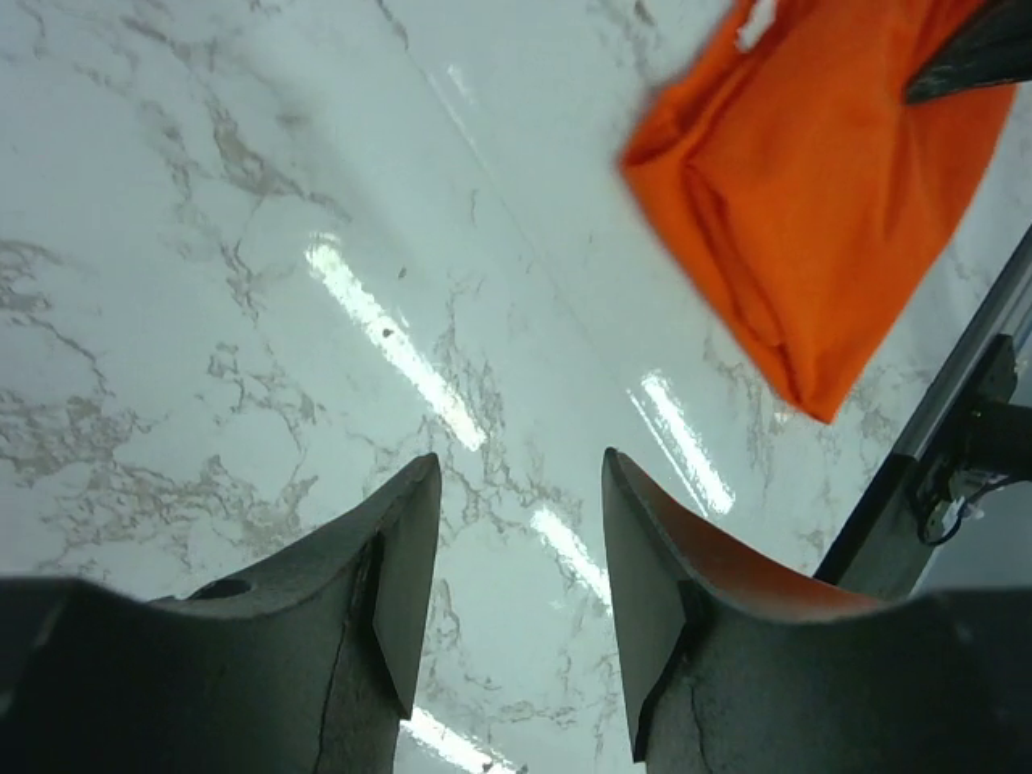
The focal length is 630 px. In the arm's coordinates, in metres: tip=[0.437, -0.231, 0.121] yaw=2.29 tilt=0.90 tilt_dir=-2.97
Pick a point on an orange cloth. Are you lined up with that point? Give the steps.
Orange cloth: pixel (808, 194)
Spot straight below the gripper: (366, 406)
Error right in the picture ≈ 0.238 m
Error up in the picture ≈ 0.093 m
Picture right, in the arm's axes = (cos(yaw), sin(yaw)) = (cos(2.29), sin(2.29)) = (-0.659, 0.752)
Picture up, in the arm's axes = (-sin(yaw), cos(yaw)) = (-0.752, -0.659)
Move = error right × picture right + error up × picture up = 0.238 × (-0.659, 0.752) + 0.093 × (-0.752, -0.659) = (-0.227, 0.118) m
New position = tip + move = (0.437, -0.231) + (-0.227, 0.118) = (0.210, -0.113) m
Length of the move = √((-0.227)² + 0.118²) = 0.256 m
Lined up (within 0.02 m)? 0.256 ≥ 0.02, so no
